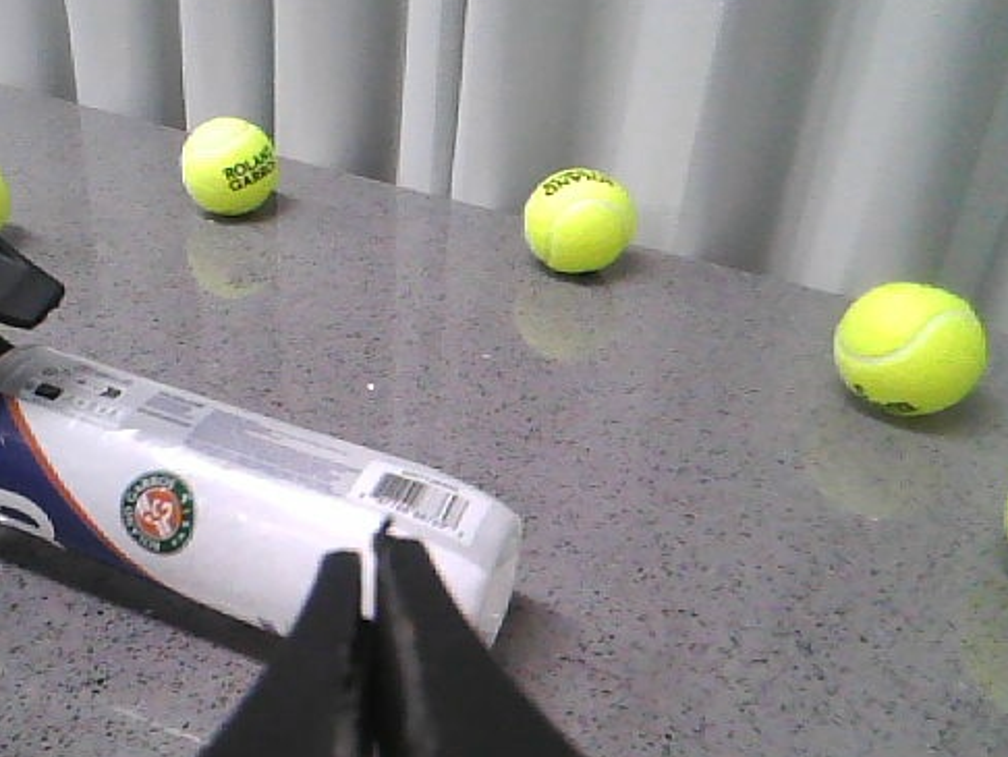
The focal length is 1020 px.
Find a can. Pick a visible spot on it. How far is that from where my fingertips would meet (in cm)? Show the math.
Where the fingertips would meet: at (382, 621), depth ≈ 11.7 cm
Can: at (222, 500), depth ≈ 34.0 cm
Forward = object depth - fingertip depth = 34.0 - 11.7 = 22.3 cm
Right of the fingertips ≈ -4.7 cm
Down from the fingertips ≈ 2.1 cm
Distance = √(forward² + right² + down²) = √(22.3² + (-4.7)² + 2.1²) = 22.9 cm
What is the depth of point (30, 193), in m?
0.741
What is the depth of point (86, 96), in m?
0.942
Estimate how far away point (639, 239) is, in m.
0.710
